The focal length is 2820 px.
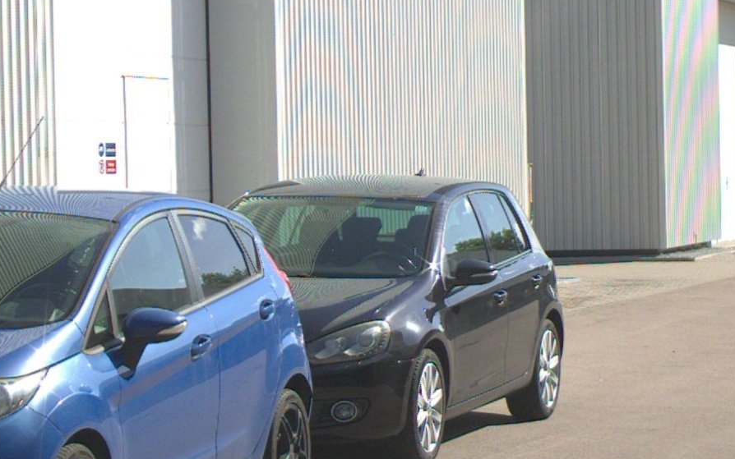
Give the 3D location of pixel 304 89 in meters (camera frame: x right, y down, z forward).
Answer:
(-0.59, -1.31, 26.50)

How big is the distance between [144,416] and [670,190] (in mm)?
33189

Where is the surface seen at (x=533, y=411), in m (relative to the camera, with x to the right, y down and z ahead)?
(1.01, 1.10, 17.15)

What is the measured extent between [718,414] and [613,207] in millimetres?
25998

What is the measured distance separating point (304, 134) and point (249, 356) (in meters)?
14.8

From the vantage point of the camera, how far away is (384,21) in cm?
2883

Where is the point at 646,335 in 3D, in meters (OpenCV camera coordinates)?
(2.48, 0.94, 25.16)

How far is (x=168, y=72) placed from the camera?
2504 centimetres

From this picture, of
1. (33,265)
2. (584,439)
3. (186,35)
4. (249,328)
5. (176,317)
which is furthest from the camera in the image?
(186,35)

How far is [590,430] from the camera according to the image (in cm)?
1665

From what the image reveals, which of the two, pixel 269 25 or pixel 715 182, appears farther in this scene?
pixel 715 182

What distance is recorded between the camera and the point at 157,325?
10648 millimetres

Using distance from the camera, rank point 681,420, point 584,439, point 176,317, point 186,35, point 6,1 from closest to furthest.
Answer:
point 176,317 → point 584,439 → point 681,420 → point 6,1 → point 186,35

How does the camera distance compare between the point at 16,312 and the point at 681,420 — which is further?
the point at 681,420

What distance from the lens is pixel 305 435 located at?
41.1 ft

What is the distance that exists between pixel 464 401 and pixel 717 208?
3095cm

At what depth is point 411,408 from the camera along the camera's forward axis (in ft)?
46.9

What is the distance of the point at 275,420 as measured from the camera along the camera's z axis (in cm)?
1208

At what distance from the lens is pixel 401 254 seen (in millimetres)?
17285

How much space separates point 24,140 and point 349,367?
6909 mm

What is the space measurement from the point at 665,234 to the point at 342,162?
16.6 m

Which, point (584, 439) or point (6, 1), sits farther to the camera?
point (6, 1)

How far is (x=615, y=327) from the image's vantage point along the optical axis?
26.1m
